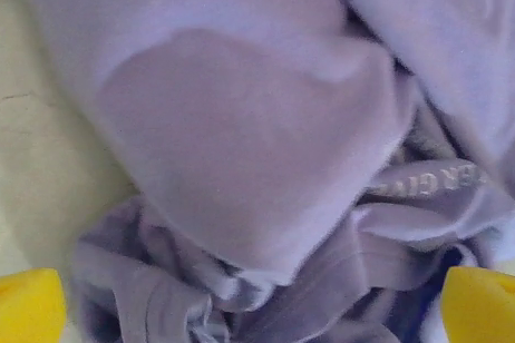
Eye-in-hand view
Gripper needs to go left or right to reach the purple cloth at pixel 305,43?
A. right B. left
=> A
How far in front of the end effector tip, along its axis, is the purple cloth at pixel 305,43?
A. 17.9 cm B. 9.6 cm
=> B
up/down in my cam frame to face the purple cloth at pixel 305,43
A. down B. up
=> B
